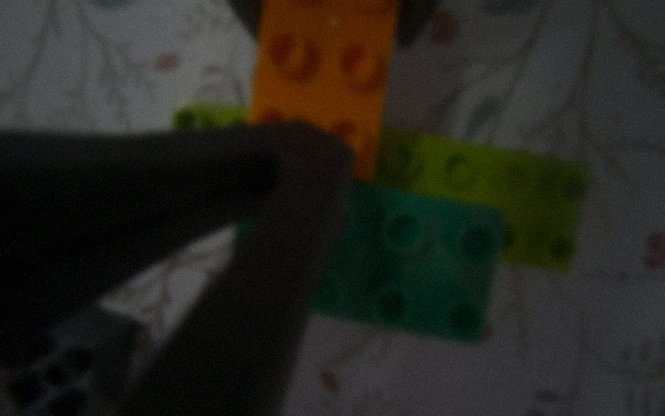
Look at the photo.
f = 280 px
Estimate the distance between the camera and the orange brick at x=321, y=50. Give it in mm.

69 millimetres.

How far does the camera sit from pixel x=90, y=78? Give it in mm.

100 millimetres.

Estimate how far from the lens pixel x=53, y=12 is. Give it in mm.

99 millimetres.

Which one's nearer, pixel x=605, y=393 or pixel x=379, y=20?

Pixel x=379, y=20.

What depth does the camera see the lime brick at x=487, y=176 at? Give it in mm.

84 millimetres.

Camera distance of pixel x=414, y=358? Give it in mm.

101 millimetres.

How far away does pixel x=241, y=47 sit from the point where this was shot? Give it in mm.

96 millimetres.

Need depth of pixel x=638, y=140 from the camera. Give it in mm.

93 millimetres.

